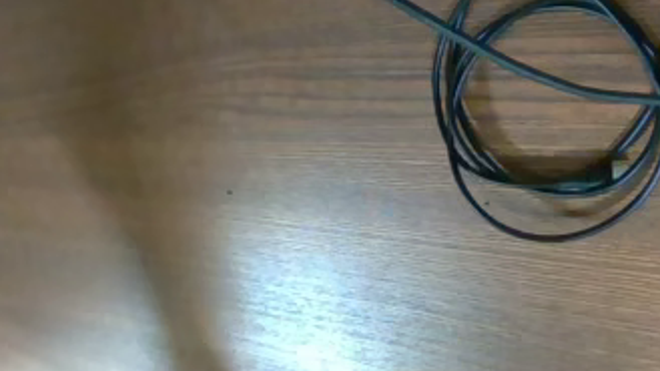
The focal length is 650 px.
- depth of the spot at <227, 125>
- Approx. 16.6 inches
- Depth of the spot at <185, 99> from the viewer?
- Approx. 17.3 inches
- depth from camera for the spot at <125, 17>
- Approx. 17.9 inches
